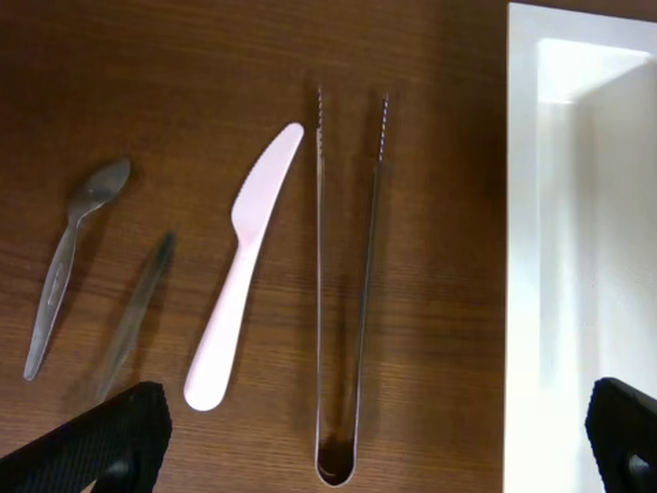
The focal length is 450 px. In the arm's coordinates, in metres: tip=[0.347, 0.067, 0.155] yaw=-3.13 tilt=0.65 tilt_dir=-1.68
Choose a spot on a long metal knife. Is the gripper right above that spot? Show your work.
Long metal knife: at (123, 343)
Spot straight below the gripper: (353, 359)
Gap right in the picture ≈ -0.127 m
Gap up in the picture ≈ 0.008 m
Picture right, in the arm's axes = (cos(yaw), sin(yaw)) = (cos(-3.13), sin(-3.13)) = (-1.000, -0.012)
Picture up, in the arm's axes = (-sin(yaw), cos(yaw)) = (0.012, -1.000)
Move = gap right × picture right + gap up × picture up = -0.127 × (-1.000, -0.012) + 0.008 × (0.012, -1.000) = (0.127, -0.006) m
Target = tip + move = (0.347, 0.067) + (0.127, -0.006) = (0.474, 0.061) m
Distance to move = √(0.127² + (-0.006)²) = 0.127 m
Lined up (within 0.02 m)? 0.127 ≥ 0.02, so no
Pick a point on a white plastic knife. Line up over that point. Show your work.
White plastic knife: at (258, 197)
Spot straight below the gripper: (353, 359)
Gap right in the picture ≈ -0.059 m
Gap up in the picture ≈ 0.093 m
Picture right, in the arm's axes = (cos(yaw), sin(yaw)) = (cos(-3.13), sin(-3.13)) = (-1.000, -0.012)
Picture up, in the arm's axes = (-sin(yaw), cos(yaw)) = (0.012, -1.000)
Move = gap right × picture right + gap up × picture up = -0.059 × (-1.000, -0.012) + 0.093 × (0.012, -1.000) = (0.060, -0.092) m
Target = tip + move = (0.347, 0.067) + (0.060, -0.092) = (0.407, -0.025) m
Distance to move = √(0.060² + (-0.092)²) = 0.110 m
Lined up before moving (within 0.02 m)? 0.110 ≥ 0.02, so no
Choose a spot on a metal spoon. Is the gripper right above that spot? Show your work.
Metal spoon: at (99, 191)
Spot straight below the gripper: (353, 359)
Gap right in the picture ≈ -0.149 m
Gap up in the picture ≈ 0.094 m
Picture right, in the arm's axes = (cos(yaw), sin(yaw)) = (cos(-3.13), sin(-3.13)) = (-1.000, -0.012)
Picture up, in the arm's axes = (-sin(yaw), cos(yaw)) = (0.012, -1.000)
Move = gap right × picture right + gap up × picture up = -0.149 × (-1.000, -0.012) + 0.094 × (0.012, -1.000) = (0.150, -0.092) m
Target = tip + move = (0.347, 0.067) + (0.150, -0.092) = (0.497, -0.025) m
Distance to move = √(0.150² + (-0.092)²) = 0.176 m
Lined up (within 0.02 m)? 0.176 ≥ 0.02, so no
